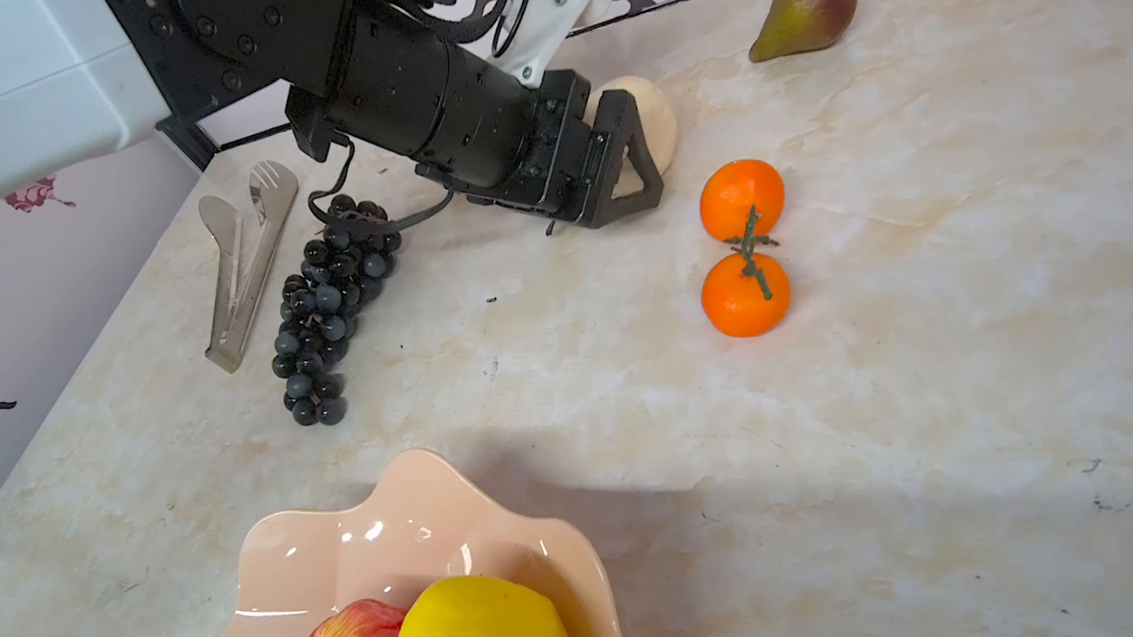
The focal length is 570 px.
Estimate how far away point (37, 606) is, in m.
0.457
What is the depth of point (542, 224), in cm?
42.0
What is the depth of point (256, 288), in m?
0.548
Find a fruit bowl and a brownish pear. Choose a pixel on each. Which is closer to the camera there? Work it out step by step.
Fruit bowl: pixel (428, 531), depth ≈ 28.0 cm
Brownish pear: pixel (811, 10), depth ≈ 35.5 cm
Comparison: 28.0 < 35.5
Closer to the camera: fruit bowl
